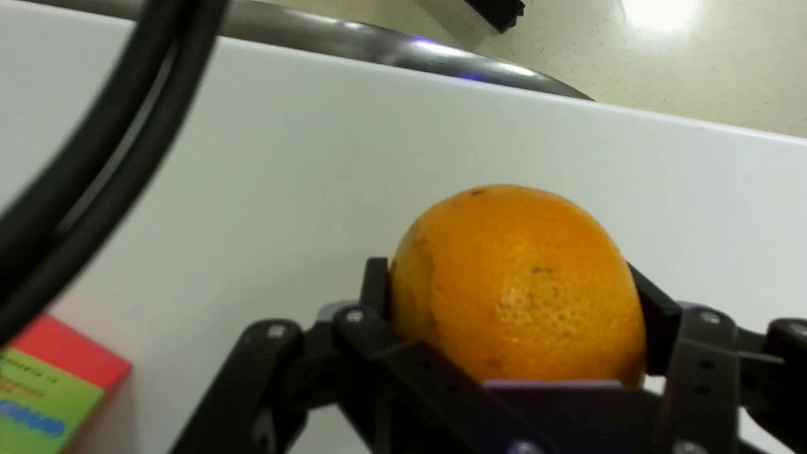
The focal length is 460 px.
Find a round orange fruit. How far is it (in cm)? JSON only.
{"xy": [514, 295], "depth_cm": 11.8}
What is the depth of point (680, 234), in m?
0.226
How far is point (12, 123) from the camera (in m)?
0.204
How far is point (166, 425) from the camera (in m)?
0.231
